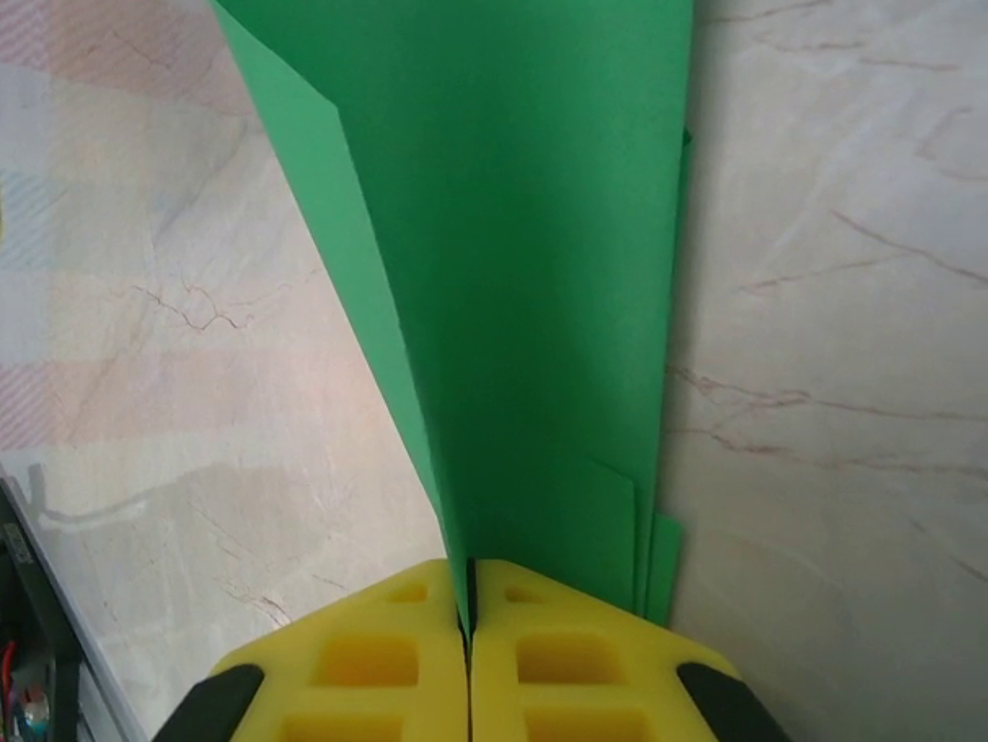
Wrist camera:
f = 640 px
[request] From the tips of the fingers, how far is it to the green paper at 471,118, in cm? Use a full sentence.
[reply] Distance from the claw tips to the green paper at 471,118 is estimated at 6.7 centimetres.
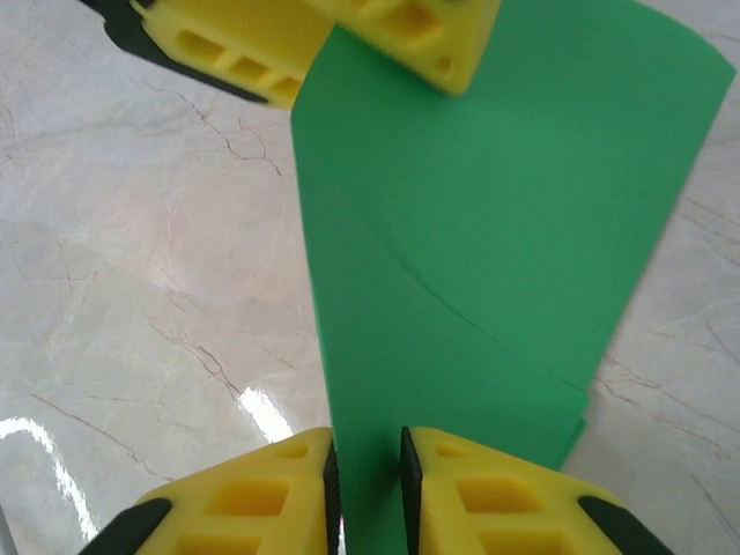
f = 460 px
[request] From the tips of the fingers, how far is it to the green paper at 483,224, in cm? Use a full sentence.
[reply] Distance from the claw tips to the green paper at 483,224 is estimated at 6.1 centimetres.
